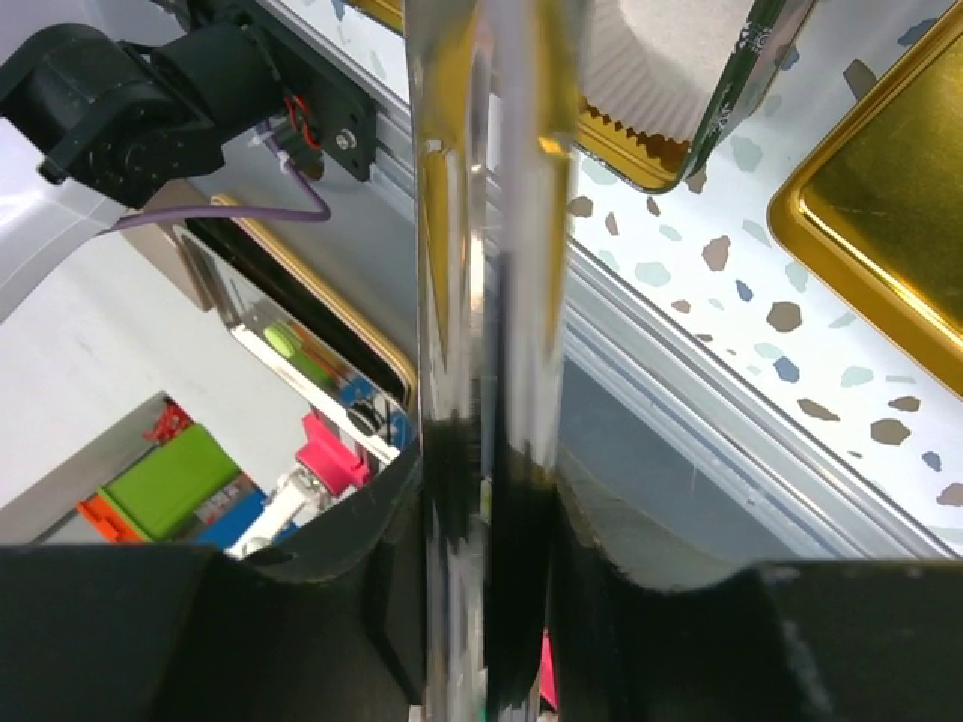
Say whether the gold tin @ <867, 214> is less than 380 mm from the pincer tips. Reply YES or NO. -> YES
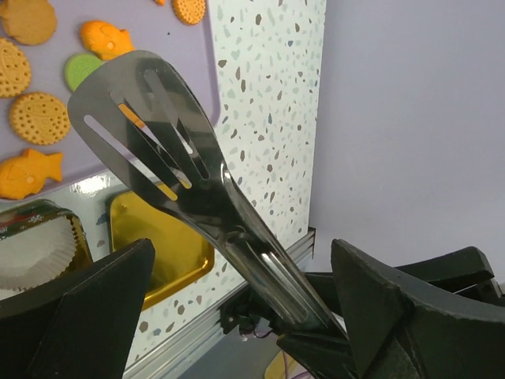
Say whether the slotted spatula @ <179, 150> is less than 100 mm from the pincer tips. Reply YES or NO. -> YES
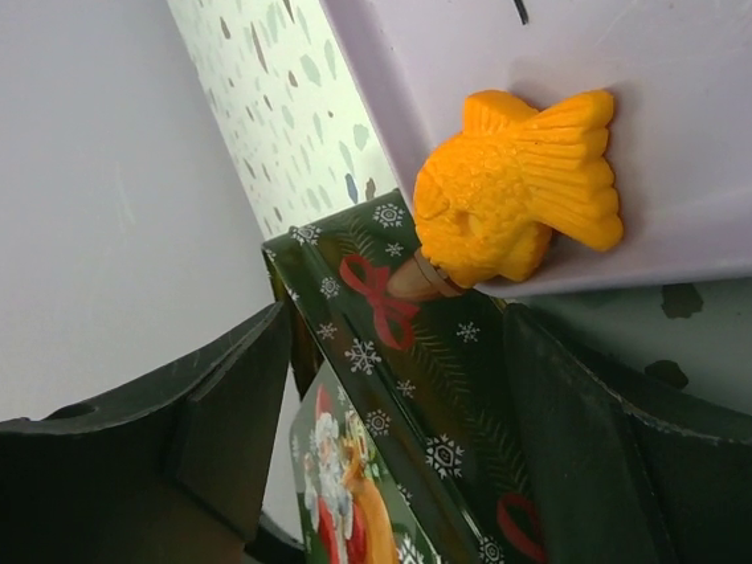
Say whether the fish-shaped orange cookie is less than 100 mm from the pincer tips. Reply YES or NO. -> YES
